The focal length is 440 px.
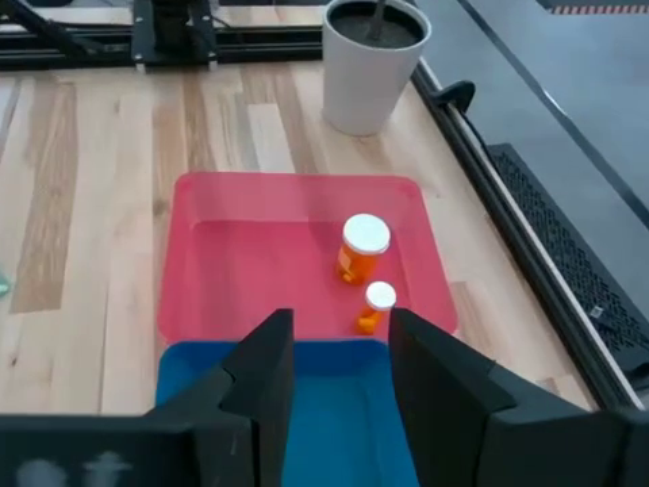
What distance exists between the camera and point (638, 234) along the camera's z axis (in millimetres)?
1999

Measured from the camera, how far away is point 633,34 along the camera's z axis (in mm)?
3220

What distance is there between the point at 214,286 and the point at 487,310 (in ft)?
0.960

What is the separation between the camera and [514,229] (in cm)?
55.3

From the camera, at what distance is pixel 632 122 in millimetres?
2535

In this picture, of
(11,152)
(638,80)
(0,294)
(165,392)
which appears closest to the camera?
(165,392)

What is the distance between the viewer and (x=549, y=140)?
2.348m

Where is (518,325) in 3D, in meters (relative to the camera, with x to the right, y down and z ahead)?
(0.203, 0.087, 0.474)

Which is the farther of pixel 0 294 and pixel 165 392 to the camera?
pixel 0 294

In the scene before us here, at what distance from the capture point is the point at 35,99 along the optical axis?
0.636 meters

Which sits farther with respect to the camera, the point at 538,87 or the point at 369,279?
the point at 538,87

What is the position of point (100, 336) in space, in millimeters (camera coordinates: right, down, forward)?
(-210, 87, 393)

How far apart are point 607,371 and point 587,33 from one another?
3.500 meters

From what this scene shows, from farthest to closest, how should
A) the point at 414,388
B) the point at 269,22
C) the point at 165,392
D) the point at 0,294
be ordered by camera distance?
the point at 269,22
the point at 0,294
the point at 165,392
the point at 414,388

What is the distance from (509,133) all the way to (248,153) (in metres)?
2.067

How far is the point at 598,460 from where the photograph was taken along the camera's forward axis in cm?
4.0

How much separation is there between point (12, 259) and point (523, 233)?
58.0 cm

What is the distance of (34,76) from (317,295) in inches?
23.57

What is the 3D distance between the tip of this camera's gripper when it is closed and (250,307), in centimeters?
34.3

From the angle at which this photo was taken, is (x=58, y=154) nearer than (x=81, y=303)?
No

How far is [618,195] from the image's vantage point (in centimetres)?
214.2

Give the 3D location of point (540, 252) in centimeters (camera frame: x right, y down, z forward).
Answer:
(24.7, 1.1, 52.1)

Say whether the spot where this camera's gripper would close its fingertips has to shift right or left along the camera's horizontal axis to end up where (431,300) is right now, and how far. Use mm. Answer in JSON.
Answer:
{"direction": "right", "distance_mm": 101}

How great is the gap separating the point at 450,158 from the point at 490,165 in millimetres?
58

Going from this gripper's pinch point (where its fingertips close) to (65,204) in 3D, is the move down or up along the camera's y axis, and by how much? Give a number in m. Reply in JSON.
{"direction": "up", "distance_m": 0.068}

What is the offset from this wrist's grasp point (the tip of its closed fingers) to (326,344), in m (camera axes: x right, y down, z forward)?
(-0.002, 0.064, 0.256)

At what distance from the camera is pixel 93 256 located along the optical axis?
44.4cm
